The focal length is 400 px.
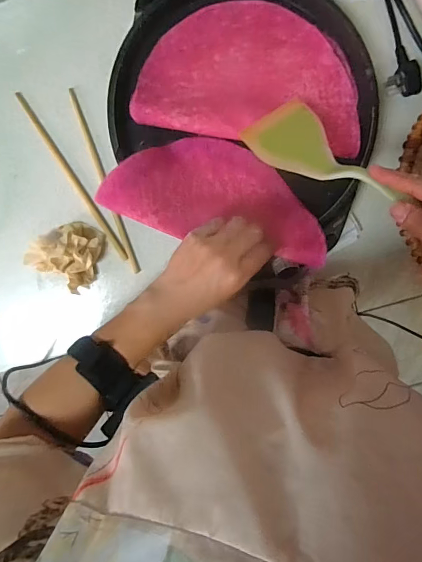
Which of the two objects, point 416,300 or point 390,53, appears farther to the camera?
point 416,300

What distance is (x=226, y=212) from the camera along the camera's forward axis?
0.47m

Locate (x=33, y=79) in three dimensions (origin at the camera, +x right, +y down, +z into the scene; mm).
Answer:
(-216, -245, 489)

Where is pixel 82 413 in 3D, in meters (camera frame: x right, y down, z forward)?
(-0.116, 0.120, 0.364)

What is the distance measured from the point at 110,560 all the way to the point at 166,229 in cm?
31.7

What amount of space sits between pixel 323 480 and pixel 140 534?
0.320 feet

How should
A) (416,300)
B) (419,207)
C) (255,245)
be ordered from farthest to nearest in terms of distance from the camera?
(416,300) > (255,245) > (419,207)

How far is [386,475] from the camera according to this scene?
20.9 cm

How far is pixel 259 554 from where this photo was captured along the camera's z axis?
185mm

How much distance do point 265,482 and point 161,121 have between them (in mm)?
374

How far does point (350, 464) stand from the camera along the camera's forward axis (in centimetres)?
20.9

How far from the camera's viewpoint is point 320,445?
217mm

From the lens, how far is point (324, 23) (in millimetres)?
442

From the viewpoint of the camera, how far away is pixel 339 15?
431mm

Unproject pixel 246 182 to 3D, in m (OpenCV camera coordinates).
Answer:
(0.041, -0.115, 0.467)

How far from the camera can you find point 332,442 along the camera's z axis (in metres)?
0.22

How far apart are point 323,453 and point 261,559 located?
0.06 metres

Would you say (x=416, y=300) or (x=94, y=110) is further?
(x=416, y=300)

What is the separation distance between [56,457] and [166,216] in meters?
0.26

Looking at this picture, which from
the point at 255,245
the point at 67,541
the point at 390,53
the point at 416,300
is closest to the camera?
the point at 67,541

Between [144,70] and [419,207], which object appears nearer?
[419,207]

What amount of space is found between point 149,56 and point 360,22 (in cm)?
26.5

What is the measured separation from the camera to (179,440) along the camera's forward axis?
23.8cm
